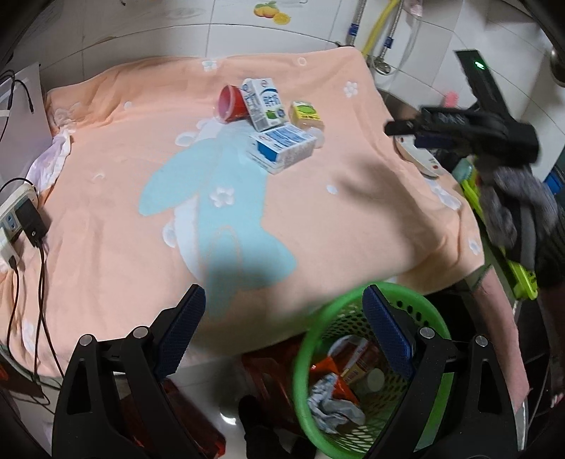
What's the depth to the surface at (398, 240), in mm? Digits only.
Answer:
302
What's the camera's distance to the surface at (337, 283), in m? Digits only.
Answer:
0.242
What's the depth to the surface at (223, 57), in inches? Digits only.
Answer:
15.7
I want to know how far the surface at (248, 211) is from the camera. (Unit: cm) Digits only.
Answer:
27.7
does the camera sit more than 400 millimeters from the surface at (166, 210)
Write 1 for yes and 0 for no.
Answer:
0
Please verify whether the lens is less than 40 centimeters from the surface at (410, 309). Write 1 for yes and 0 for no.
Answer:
1
